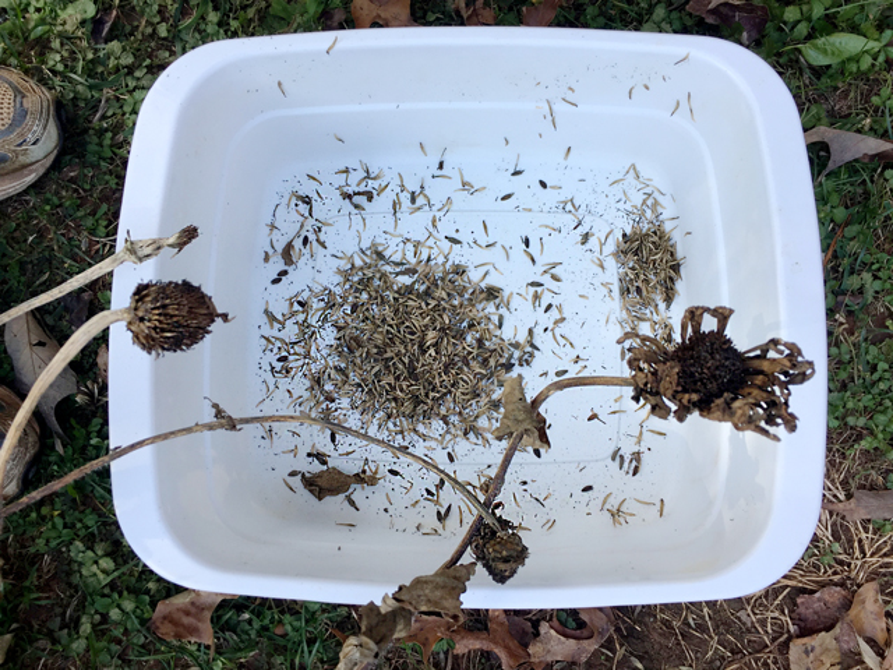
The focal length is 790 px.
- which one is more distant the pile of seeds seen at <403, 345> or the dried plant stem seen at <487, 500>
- That would be the pile of seeds.
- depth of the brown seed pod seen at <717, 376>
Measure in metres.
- Around 0.318 metres.
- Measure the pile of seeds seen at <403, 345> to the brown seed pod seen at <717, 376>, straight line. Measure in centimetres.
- Close to 18.3 centimetres.
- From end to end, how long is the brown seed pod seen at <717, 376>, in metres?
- 0.075 metres end to end.
